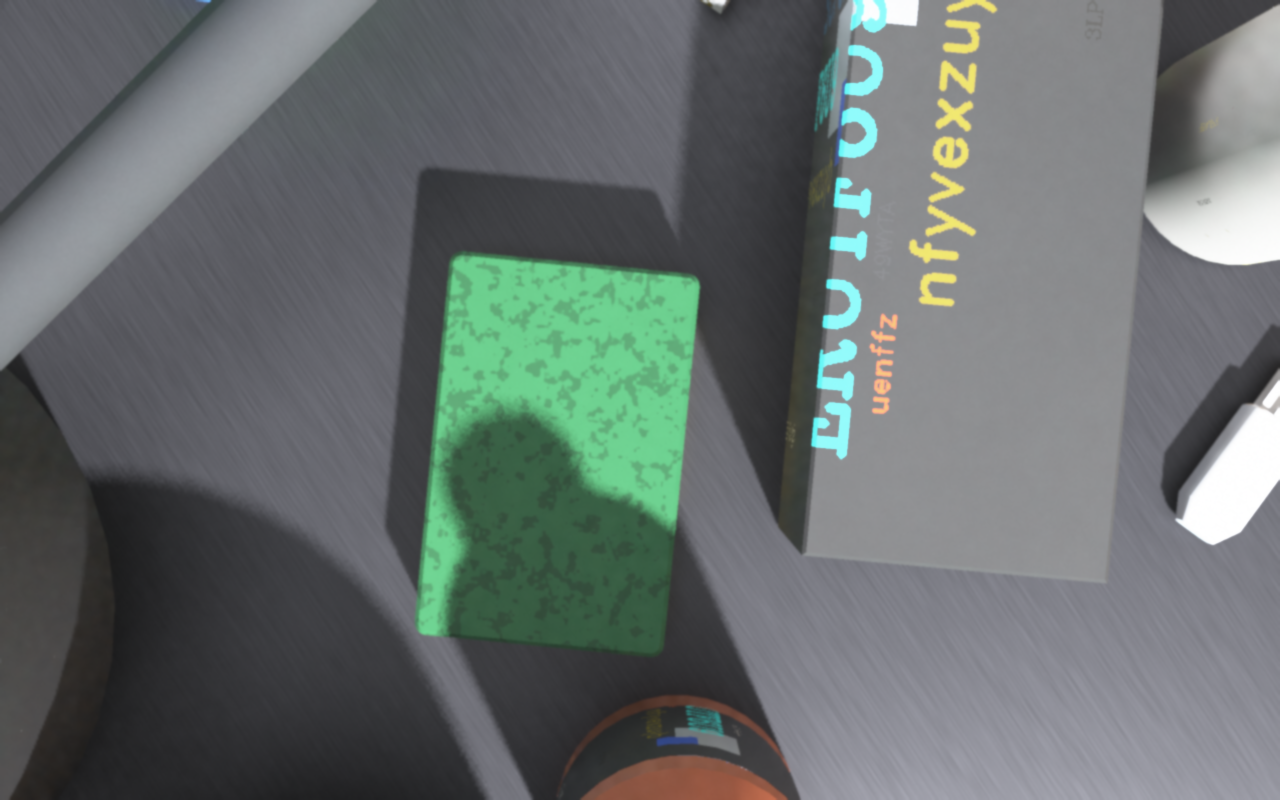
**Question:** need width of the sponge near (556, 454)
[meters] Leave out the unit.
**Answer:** 0.058

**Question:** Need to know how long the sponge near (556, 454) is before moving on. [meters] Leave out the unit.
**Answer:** 0.089

